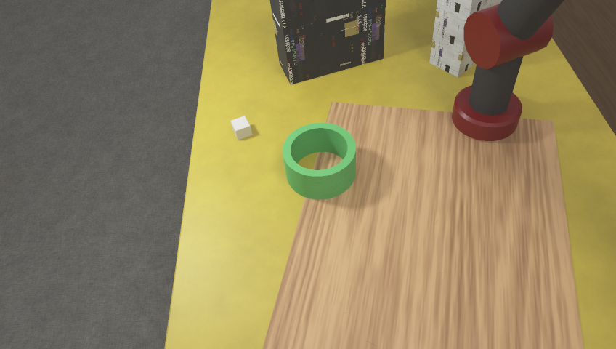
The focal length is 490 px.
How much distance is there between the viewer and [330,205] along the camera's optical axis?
0.65 m

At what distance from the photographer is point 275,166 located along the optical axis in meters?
0.70

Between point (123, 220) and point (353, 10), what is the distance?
1139 mm

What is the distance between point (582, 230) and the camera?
0.60 metres

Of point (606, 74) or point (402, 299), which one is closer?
point (402, 299)

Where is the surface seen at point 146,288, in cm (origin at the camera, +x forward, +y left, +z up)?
(142.5, 46.7, -32.8)

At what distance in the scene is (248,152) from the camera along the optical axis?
72.7 cm

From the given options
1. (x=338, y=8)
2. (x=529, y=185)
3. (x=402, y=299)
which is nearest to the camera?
(x=402, y=299)

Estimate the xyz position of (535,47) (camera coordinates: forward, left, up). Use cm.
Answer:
(60.4, -27.9, 15.5)

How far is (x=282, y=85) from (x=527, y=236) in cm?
44.0

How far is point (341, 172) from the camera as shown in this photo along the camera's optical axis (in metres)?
0.63

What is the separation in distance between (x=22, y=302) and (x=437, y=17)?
4.485 feet

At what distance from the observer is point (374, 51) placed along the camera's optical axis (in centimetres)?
82.6

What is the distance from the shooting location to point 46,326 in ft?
4.50

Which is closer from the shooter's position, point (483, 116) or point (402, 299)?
point (402, 299)

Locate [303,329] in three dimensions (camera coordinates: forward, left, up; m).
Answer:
(0.544, 0.005, -0.171)

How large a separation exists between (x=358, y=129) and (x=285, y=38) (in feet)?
0.58

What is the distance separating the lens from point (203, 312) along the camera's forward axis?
1.863ft

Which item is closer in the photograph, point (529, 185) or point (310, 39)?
point (529, 185)

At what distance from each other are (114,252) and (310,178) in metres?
1.09

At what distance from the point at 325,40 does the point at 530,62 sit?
33.9cm

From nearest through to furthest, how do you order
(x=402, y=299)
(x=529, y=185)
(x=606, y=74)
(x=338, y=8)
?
(x=402, y=299), (x=529, y=185), (x=338, y=8), (x=606, y=74)

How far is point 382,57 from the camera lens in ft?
2.75
